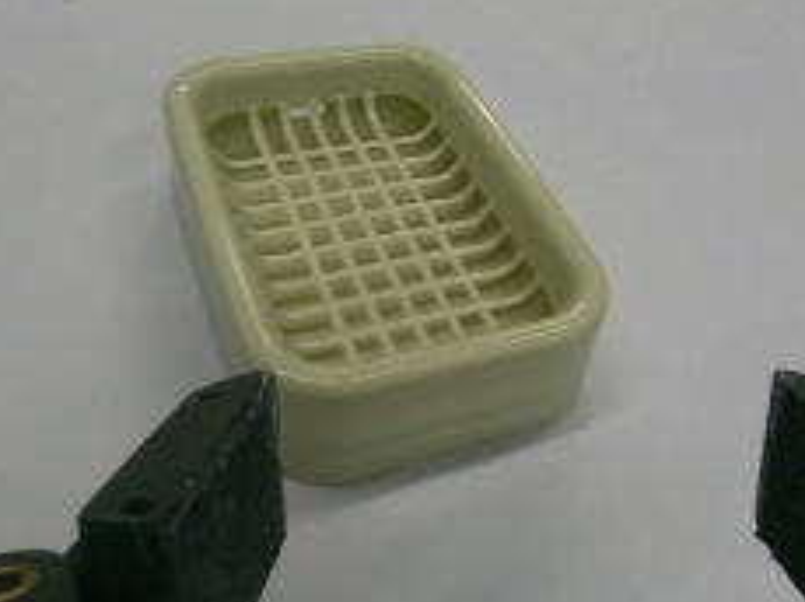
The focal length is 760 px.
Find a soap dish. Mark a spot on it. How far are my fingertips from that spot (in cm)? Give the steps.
Where the fingertips would meet: at (506, 428), depth ≈ 11.4 cm
Soap dish: at (383, 250), depth ≈ 19.8 cm
Forward = object depth - fingertip depth = 19.8 - 11.4 = 8.4 cm
Right of the fingertips ≈ -2.5 cm
Down from the fingertips ≈ -4.1 cm
Straight-line distance = √(forward² + right² + down²) = √(8.4² + (-2.5)² + (-4.1)²) = 9.7 cm
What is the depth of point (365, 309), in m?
0.18
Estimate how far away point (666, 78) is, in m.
0.29
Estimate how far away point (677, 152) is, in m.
0.27
